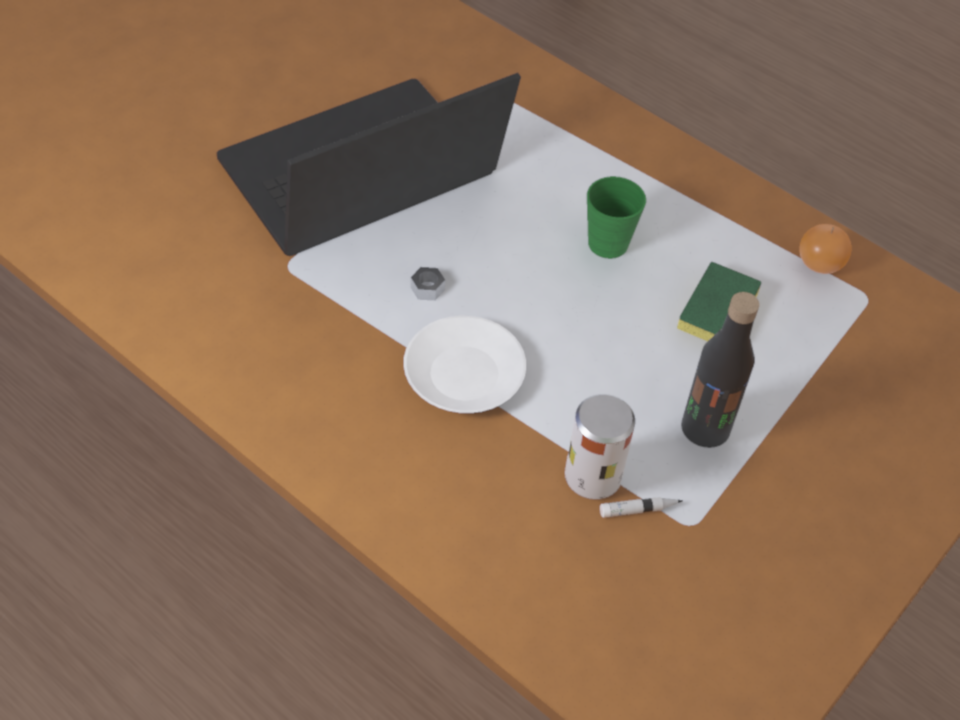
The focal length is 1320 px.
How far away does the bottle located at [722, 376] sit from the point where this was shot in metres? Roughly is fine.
1.5 metres
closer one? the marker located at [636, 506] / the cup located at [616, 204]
the marker
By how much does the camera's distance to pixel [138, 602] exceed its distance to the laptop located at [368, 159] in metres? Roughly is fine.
0.8 metres
